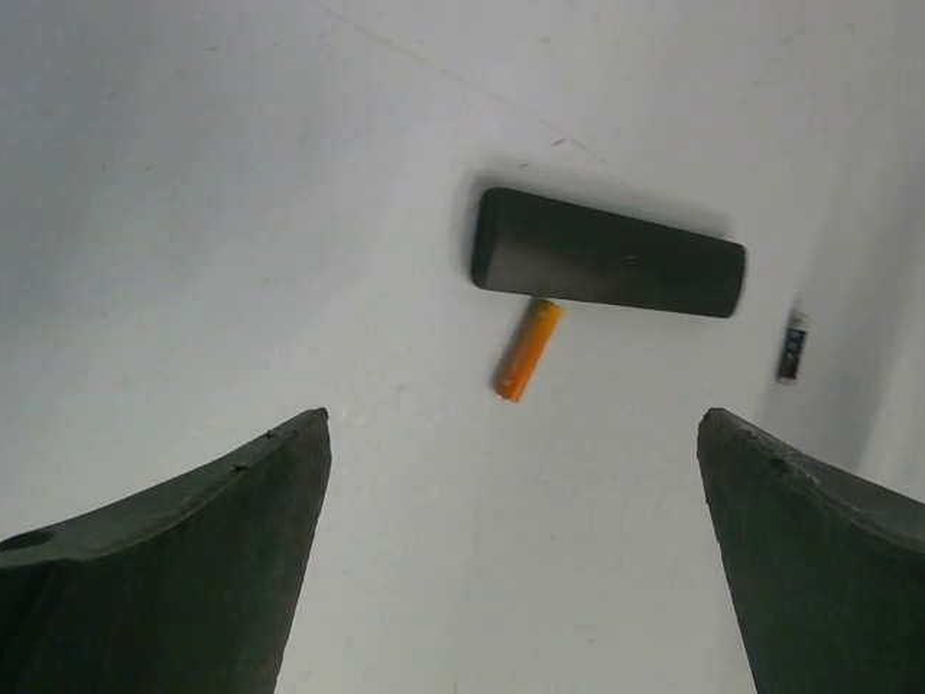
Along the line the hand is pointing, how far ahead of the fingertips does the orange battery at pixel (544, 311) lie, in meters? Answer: The gripper's remaining advance to be level with the orange battery at pixel (544, 311) is 0.092 m.
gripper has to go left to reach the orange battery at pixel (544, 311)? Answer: No.
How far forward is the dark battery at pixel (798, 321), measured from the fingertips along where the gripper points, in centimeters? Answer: In the gripper's forward direction, the gap from the tips to the dark battery at pixel (798, 321) measures 16.6 cm.
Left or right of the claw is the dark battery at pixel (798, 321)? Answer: The side of the gripper that the dark battery at pixel (798, 321) is on is the right.
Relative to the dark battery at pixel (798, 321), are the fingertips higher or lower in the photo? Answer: The fingertips are lower in the photo.
